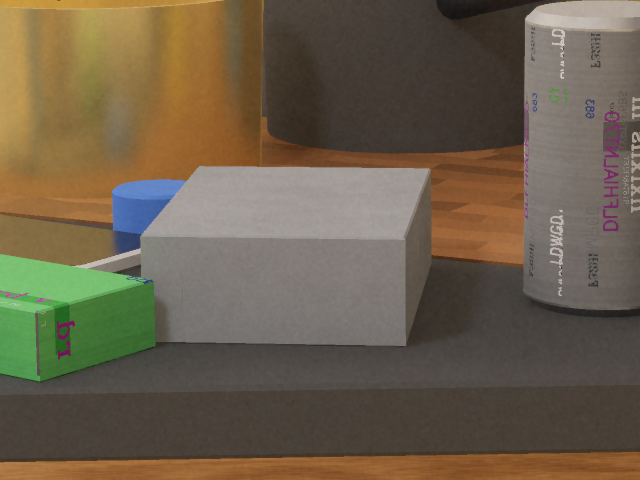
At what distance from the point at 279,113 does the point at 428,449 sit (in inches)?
20.63

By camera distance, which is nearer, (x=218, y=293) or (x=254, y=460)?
(x=218, y=293)

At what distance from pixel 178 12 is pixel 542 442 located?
0.411 m

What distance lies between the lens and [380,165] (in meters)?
1.415

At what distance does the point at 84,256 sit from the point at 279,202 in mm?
113

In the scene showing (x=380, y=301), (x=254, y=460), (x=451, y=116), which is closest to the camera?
(x=380, y=301)

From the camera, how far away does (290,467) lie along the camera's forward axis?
2091 millimetres

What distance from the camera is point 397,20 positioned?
1.432m

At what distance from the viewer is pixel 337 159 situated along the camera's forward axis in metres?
1.434

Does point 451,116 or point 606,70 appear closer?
point 606,70

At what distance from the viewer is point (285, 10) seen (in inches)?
57.82

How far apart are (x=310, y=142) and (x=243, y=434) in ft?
1.633

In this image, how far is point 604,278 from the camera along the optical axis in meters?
1.077

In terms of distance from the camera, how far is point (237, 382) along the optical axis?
99.1cm

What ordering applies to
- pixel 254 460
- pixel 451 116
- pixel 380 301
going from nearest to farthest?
pixel 380 301, pixel 451 116, pixel 254 460

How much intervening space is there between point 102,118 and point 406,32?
19.5 cm

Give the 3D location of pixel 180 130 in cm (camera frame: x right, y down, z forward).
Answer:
(-7.0, -5.5, 133.9)

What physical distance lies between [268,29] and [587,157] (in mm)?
454

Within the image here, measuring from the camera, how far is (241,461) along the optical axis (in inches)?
82.23

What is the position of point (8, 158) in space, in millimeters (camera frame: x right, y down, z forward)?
(-156, -41, 1341)

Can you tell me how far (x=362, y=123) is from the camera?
1450 millimetres

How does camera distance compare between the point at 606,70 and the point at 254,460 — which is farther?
the point at 254,460

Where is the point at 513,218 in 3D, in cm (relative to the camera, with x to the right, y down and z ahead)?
(9.2, -1.0, 127.5)
